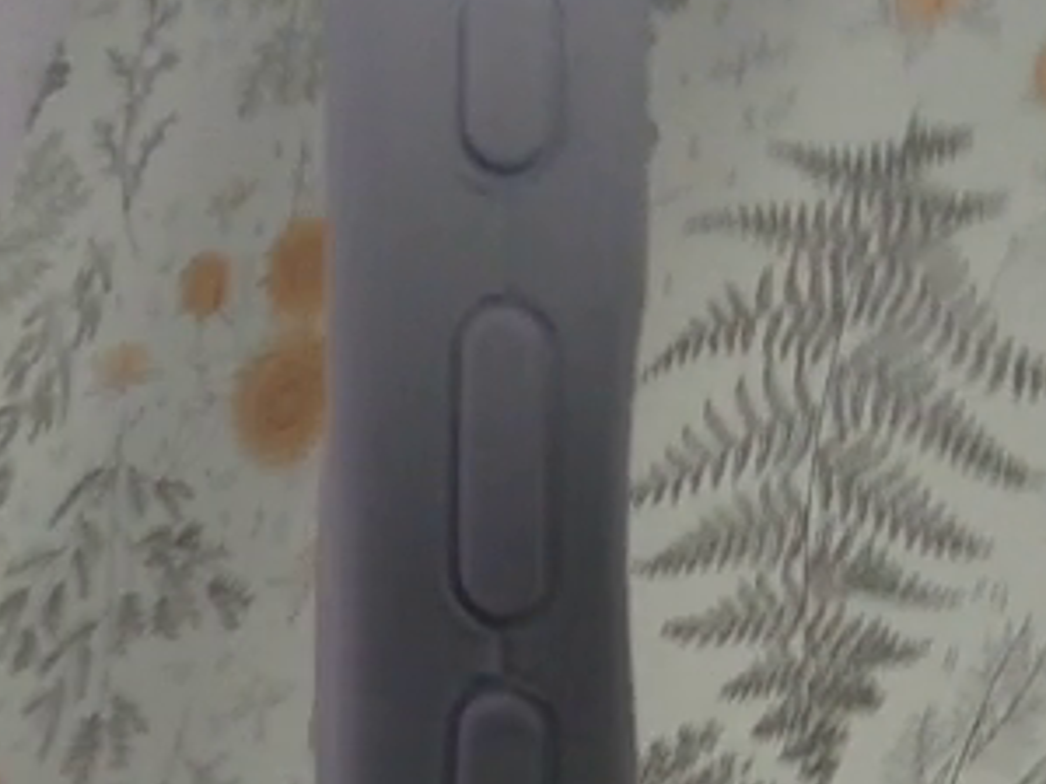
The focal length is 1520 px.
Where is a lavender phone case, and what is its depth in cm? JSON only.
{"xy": [481, 393], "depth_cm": 6.1}
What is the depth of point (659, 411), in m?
0.38
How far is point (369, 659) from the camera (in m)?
0.06
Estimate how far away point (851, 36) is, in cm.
37.2
